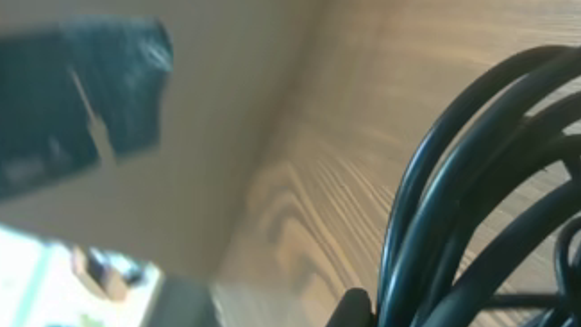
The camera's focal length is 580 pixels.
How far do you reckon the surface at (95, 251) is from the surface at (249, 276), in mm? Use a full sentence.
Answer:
The distance from the surface at (95, 251) to the surface at (249, 276) is 252 millimeters.
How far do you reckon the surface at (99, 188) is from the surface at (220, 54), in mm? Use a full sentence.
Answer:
The distance from the surface at (99, 188) to the surface at (220, 54) is 252 millimeters.
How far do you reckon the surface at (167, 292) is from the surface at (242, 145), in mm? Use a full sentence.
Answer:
The distance from the surface at (167, 292) to the surface at (242, 145) is 1662 millimeters.
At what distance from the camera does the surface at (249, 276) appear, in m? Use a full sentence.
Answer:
Along the camera's viewing axis, the surface at (249, 276) is 0.788 meters out.
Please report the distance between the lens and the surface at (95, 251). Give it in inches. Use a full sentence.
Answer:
In camera coordinates, the surface at (95, 251) has a depth of 35.6 inches.
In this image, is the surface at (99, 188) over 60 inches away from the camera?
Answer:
no
